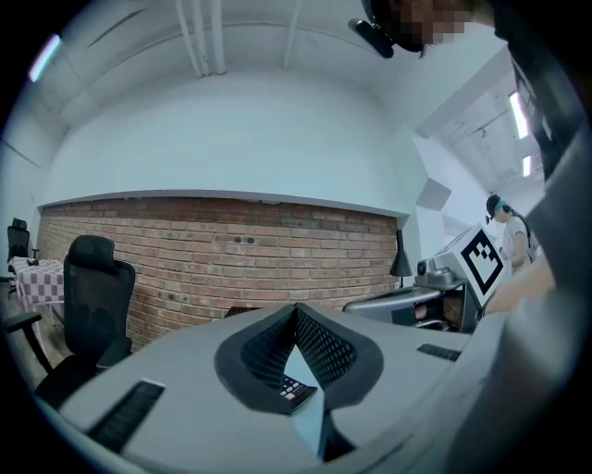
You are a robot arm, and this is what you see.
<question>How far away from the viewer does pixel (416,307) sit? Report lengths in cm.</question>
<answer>10.3 centimeters</answer>
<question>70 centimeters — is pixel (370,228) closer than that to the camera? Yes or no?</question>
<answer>no</answer>
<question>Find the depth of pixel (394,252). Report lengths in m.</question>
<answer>0.894 meters</answer>
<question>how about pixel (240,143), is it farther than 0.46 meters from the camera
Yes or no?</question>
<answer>yes</answer>
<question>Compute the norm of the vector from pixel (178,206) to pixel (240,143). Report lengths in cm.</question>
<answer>50.8 centimeters</answer>
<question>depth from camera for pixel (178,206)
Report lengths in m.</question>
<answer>0.660 meters</answer>
